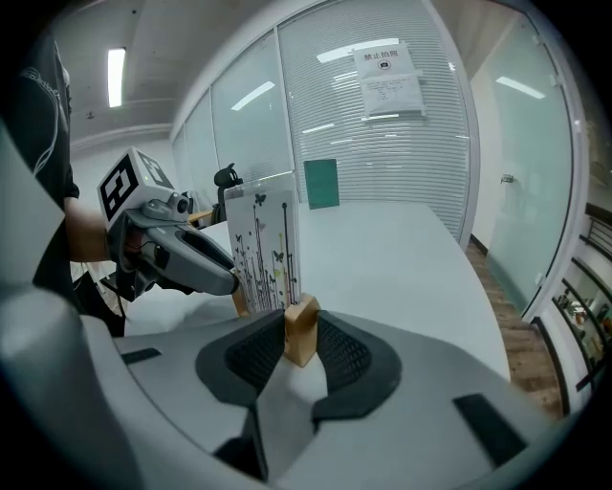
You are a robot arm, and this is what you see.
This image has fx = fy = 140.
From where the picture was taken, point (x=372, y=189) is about 79.3cm away.
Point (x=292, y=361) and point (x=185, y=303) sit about 21.9cm from each other.
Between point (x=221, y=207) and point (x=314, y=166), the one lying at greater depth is point (x=221, y=207).
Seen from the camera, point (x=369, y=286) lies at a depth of 19.7cm.
